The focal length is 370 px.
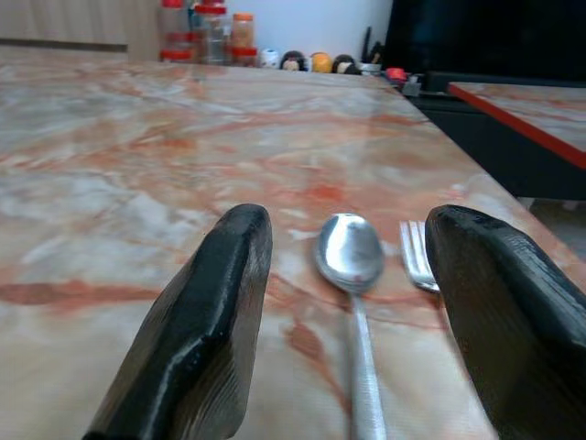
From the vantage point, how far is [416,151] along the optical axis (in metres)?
0.41

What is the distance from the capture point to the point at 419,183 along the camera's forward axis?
13.23 inches

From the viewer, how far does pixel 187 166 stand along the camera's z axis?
339 mm

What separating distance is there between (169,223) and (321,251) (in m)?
0.11

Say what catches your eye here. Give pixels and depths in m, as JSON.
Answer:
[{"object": "silver fork", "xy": [417, 259], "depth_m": 0.228}, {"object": "silver spoon", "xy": [352, 261], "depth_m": 0.209}]

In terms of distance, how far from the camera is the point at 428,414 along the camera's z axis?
0.14 meters

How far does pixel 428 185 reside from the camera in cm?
33.3

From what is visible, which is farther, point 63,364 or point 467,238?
point 63,364

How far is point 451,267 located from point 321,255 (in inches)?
4.94

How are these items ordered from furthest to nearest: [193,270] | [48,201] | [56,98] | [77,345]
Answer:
[56,98]
[48,201]
[77,345]
[193,270]

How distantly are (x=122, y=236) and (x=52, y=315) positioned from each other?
0.227 ft

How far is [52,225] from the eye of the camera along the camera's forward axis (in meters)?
0.24

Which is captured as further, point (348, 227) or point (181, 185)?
point (181, 185)

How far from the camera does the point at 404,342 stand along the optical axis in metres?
0.17

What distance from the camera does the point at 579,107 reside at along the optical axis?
2.169 feet

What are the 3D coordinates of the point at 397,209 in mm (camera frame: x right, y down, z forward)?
(85, -2, 290)

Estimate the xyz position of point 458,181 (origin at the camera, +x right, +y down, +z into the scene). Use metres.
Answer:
(0.159, -0.030, 0.348)

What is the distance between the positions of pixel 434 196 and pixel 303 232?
0.13 m
